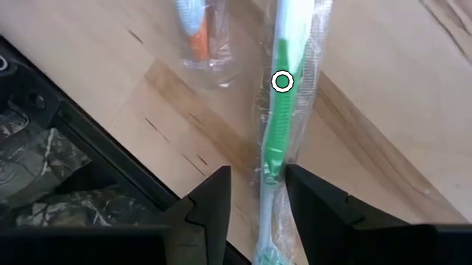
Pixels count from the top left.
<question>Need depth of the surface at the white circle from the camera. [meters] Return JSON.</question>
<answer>{"value_m": 0.085}</answer>
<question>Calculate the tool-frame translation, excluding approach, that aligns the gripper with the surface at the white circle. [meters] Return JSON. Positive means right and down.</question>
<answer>{"right_m": 0.005, "down_m": -0.043}</answer>
